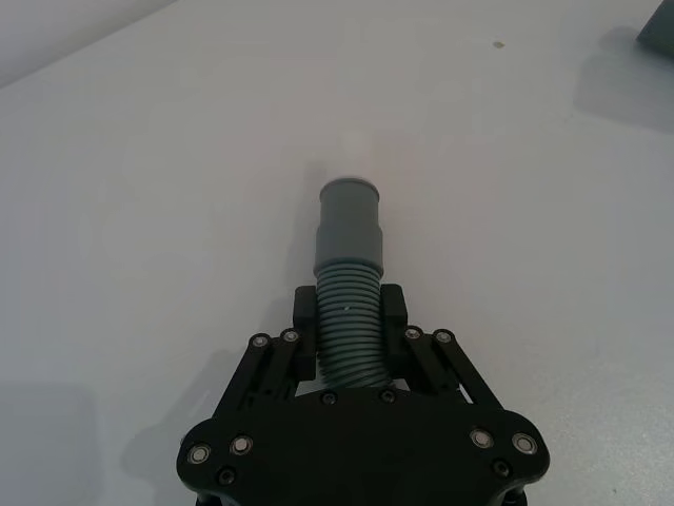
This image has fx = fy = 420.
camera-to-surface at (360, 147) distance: 21.8 centimeters
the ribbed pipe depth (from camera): 15.2 centimeters
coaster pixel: No coaster in view
